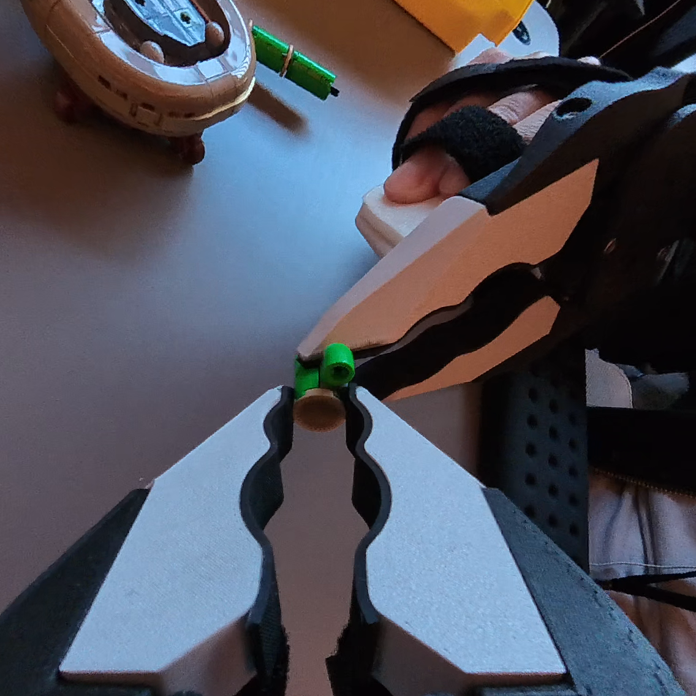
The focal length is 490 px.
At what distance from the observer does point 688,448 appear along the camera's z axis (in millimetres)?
384

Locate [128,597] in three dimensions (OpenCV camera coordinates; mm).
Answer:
(-33, 38, 67)

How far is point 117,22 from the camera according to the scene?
0.793ft

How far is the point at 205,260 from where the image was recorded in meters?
0.274

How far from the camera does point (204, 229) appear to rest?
282mm

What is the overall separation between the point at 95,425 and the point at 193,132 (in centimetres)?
14.9

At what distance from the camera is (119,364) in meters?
0.226

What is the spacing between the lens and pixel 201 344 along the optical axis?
253 mm

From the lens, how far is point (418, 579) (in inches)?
2.82

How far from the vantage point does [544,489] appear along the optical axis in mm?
326

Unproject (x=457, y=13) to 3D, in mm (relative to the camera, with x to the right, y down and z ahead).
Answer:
(87, -265, 472)

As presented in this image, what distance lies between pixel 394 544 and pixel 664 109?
15.5cm

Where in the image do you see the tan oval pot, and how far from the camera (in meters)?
[136,18], 0.241 meters
